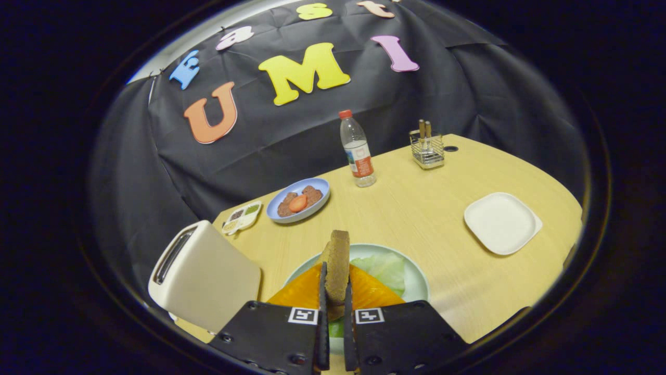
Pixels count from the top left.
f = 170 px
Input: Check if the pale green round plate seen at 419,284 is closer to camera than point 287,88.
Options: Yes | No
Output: Yes
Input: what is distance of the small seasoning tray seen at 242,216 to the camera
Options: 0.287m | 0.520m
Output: 0.520m
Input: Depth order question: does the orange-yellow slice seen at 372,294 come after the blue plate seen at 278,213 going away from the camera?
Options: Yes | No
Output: No
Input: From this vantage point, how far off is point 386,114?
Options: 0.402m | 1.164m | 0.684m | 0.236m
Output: 0.684m
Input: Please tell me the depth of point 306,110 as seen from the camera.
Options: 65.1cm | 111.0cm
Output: 65.1cm
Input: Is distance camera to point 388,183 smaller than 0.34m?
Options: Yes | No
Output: No
